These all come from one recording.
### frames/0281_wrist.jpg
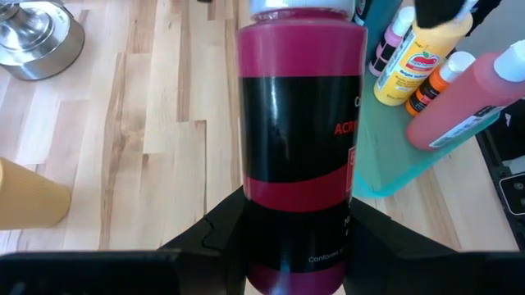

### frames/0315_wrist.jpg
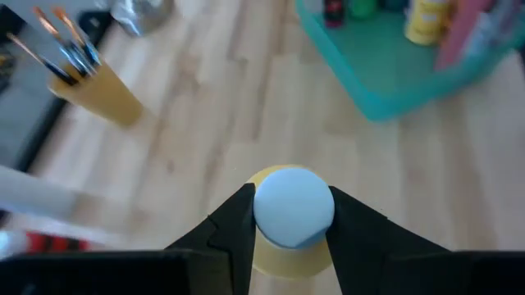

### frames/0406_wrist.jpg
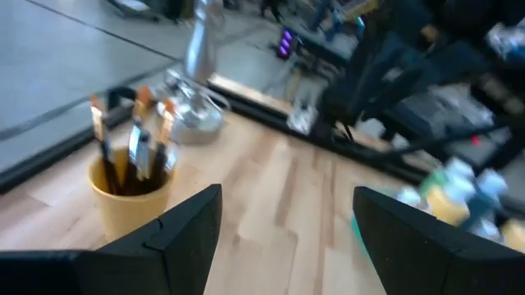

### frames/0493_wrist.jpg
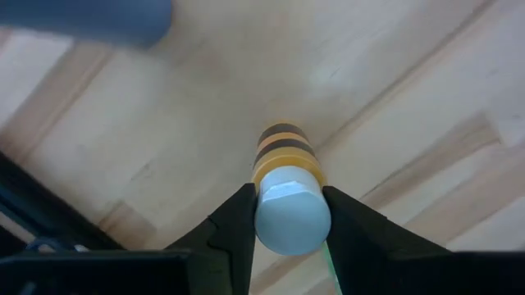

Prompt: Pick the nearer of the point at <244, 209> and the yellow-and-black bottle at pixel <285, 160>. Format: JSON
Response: {"result": "point at <244, 209>"}

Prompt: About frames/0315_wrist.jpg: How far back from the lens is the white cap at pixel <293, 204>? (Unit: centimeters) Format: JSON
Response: {"result_cm": 9.0}

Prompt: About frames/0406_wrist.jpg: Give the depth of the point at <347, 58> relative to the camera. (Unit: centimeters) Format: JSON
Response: {"result_cm": 93.0}

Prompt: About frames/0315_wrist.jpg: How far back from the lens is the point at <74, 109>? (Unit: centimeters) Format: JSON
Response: {"result_cm": 50.1}

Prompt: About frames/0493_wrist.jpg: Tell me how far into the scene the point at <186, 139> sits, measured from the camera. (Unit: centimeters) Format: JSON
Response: {"result_cm": 19.3}

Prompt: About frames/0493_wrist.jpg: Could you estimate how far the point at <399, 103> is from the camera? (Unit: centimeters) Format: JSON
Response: {"result_cm": 18.8}

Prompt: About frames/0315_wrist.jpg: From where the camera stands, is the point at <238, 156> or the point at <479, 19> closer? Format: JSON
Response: {"result": "point at <479, 19>"}

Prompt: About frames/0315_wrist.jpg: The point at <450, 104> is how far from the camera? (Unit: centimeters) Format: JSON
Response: {"result_cm": 32.2}

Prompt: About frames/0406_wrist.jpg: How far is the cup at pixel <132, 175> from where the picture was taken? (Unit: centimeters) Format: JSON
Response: {"result_cm": 29.0}

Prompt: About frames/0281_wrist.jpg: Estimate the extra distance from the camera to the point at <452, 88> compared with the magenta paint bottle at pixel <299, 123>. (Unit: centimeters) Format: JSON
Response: {"result_cm": 20.4}

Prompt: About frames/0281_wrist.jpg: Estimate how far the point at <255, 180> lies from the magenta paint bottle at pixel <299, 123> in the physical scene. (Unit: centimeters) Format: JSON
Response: {"result_cm": 2.0}

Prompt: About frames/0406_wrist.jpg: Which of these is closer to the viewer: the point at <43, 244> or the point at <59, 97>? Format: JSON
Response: {"result": "point at <43, 244>"}

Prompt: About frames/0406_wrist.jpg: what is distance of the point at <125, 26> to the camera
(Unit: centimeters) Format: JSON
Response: {"result_cm": 331.3}

